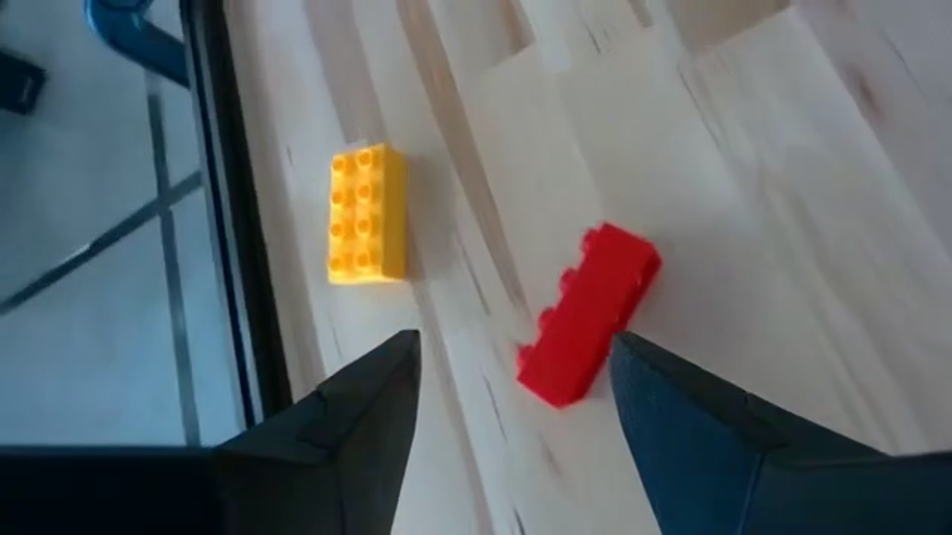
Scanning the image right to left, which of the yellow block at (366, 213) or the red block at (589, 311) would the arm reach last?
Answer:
the yellow block
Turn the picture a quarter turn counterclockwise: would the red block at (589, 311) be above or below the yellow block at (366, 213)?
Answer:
above
